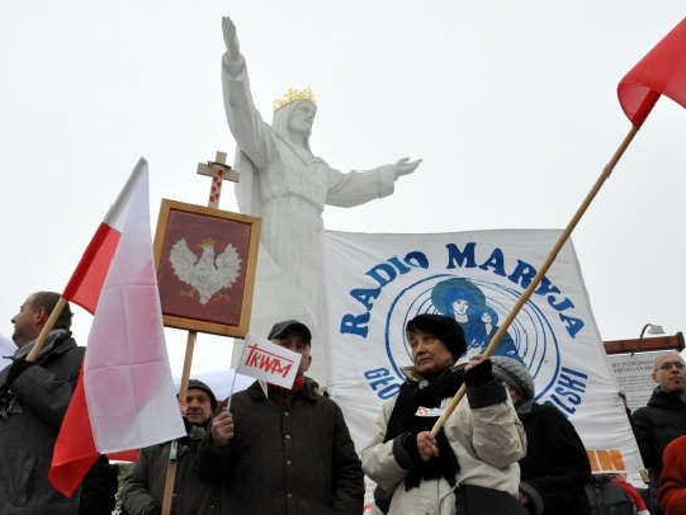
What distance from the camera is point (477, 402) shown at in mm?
3138

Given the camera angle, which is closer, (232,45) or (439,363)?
(439,363)

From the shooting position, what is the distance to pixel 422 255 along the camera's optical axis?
6.45m

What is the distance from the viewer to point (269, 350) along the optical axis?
388cm

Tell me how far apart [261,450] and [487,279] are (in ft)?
10.0

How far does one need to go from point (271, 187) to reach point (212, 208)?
6.79 meters

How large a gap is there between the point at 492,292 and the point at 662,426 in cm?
153

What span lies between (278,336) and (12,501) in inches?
54.5

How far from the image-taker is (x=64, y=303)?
388cm

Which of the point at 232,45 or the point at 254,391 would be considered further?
the point at 232,45

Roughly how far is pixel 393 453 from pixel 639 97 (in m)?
1.84

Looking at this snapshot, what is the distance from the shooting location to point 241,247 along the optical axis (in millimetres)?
4840

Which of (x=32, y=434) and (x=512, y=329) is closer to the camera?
(x=32, y=434)

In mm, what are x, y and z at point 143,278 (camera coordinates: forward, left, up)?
(3820, 892, -94)

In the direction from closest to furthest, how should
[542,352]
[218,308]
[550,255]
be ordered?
[550,255] → [218,308] → [542,352]

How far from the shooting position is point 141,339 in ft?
12.1

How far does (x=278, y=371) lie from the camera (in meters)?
3.89

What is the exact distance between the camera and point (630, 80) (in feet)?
11.7

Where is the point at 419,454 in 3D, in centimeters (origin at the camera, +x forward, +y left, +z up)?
(327, -29, -76)

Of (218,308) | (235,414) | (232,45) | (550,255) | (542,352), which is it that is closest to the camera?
(550,255)

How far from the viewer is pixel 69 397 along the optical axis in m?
3.71

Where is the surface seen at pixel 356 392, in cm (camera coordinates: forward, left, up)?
(575, -9, -91)

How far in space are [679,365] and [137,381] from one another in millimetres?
3607
